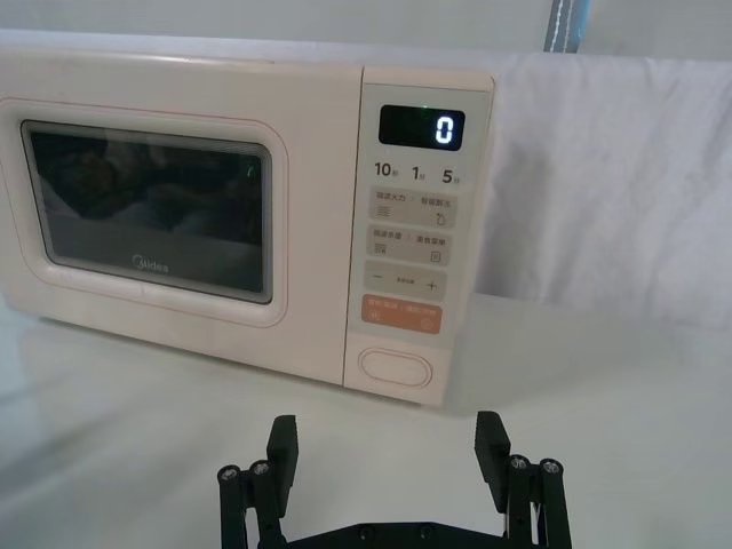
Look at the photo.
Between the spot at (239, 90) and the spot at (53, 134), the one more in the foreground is the spot at (239, 90).
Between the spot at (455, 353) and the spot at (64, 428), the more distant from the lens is the spot at (455, 353).
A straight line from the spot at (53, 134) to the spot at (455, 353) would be 40.2 centimetres long.
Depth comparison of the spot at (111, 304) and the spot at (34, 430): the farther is the spot at (111, 304).
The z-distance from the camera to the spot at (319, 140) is 30.2 centimetres.
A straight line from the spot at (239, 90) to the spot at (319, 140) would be 6.5 centimetres long.
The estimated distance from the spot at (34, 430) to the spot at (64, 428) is 1.9 centimetres.
